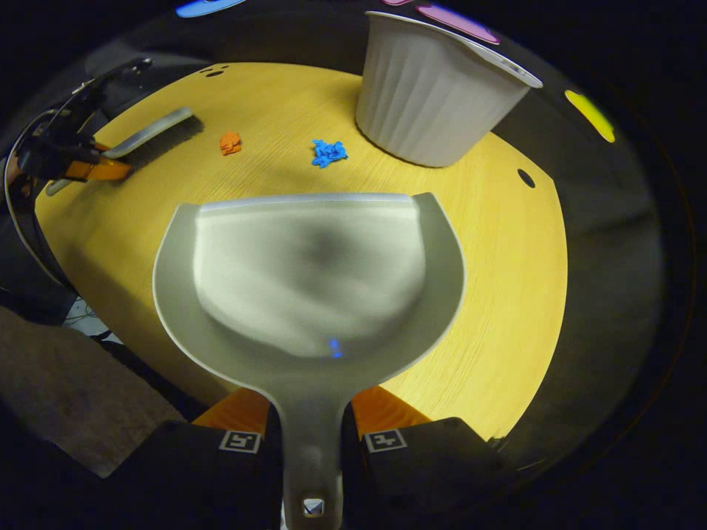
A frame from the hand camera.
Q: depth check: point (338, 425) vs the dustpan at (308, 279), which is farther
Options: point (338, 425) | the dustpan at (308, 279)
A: the dustpan at (308, 279)
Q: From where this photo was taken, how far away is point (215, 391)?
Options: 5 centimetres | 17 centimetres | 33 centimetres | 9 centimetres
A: 17 centimetres
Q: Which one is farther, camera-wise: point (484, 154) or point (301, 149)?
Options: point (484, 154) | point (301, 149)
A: point (484, 154)
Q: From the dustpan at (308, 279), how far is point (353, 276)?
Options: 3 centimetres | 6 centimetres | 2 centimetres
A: 3 centimetres
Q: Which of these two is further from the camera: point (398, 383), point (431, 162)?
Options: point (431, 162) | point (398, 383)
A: point (431, 162)
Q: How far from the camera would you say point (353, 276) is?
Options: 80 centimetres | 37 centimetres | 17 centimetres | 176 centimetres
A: 17 centimetres
